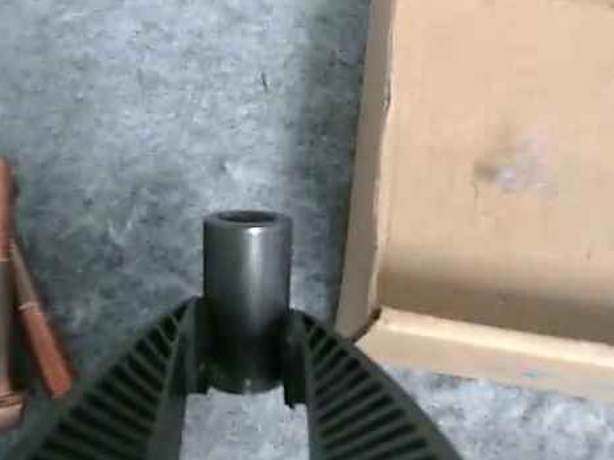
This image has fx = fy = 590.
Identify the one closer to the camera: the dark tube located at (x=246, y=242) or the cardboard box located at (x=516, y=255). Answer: The dark tube.
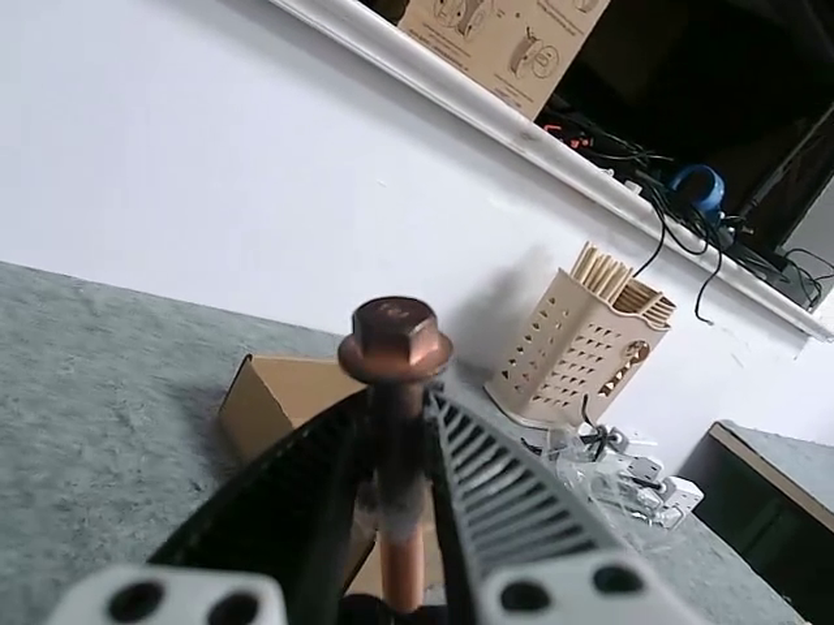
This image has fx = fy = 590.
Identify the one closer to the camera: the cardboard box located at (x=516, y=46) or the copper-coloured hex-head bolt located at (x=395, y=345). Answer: The copper-coloured hex-head bolt.
